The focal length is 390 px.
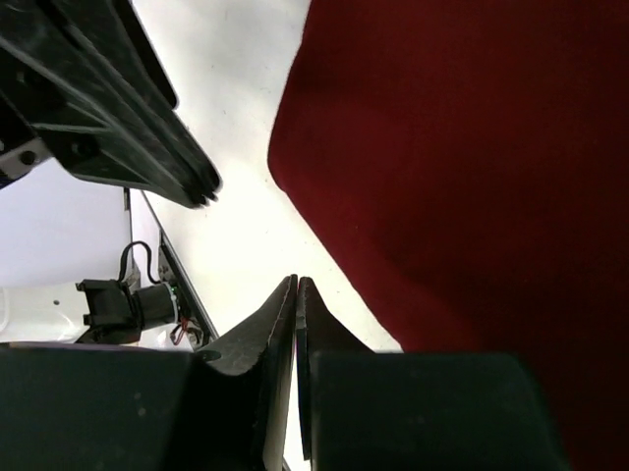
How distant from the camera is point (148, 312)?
1.785 ft

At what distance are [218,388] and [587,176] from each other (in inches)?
4.63

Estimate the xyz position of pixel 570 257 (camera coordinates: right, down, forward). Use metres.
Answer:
(0.079, 0.005, 0.117)

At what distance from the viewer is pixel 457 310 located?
0.154 m

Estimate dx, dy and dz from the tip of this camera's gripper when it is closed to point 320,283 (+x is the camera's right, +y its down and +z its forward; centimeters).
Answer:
(1.1, 1.4, 13.1)

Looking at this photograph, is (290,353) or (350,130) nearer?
(290,353)

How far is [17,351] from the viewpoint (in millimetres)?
33

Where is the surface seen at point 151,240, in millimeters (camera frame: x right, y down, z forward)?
(-292, -1, 686)

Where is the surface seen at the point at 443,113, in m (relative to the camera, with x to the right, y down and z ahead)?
(0.049, -0.049, 0.147)

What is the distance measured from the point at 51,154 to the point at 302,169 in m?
0.120

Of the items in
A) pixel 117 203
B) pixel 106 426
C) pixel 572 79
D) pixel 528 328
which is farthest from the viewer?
pixel 117 203

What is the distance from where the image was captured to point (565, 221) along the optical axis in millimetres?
117

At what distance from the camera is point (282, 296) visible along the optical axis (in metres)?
0.117

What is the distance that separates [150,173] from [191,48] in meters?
0.331

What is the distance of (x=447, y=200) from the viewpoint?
5.94 inches

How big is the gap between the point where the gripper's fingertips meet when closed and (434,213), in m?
0.062

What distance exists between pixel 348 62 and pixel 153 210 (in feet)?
1.828

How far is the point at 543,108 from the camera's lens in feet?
0.385

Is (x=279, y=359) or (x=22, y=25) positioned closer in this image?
(x=279, y=359)

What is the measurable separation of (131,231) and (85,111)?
77.5 centimetres

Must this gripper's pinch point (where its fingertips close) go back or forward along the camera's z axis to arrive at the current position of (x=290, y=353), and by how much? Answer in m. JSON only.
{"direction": "back", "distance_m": 0.073}

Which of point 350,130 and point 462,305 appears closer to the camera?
point 462,305

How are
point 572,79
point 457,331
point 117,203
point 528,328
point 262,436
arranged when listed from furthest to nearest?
point 117,203 > point 457,331 > point 528,328 > point 572,79 > point 262,436

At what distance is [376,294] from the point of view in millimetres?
190

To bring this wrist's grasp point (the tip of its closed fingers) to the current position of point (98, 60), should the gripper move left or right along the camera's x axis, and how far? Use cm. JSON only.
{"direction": "left", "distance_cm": 6.2}

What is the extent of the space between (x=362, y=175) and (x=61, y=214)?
0.751m

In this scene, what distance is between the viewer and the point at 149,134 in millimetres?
120
